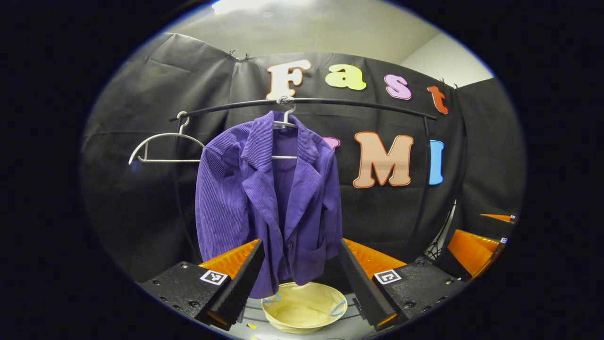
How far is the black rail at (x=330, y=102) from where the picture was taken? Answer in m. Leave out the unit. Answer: 0.336
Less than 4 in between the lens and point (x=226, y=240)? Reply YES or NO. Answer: NO
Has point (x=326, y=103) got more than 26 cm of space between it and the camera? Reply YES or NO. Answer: YES
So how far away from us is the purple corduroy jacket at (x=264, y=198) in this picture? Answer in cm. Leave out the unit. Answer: 26.4
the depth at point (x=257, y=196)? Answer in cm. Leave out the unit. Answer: 25.8
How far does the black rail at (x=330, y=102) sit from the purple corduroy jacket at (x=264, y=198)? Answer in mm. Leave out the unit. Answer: 299
